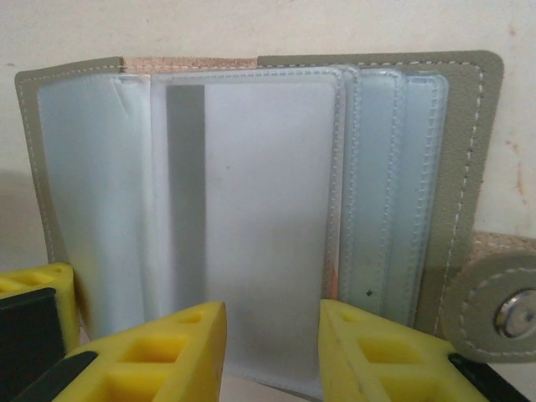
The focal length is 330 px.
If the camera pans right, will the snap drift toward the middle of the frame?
yes
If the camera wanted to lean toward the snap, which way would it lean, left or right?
right
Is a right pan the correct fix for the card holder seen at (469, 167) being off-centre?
yes
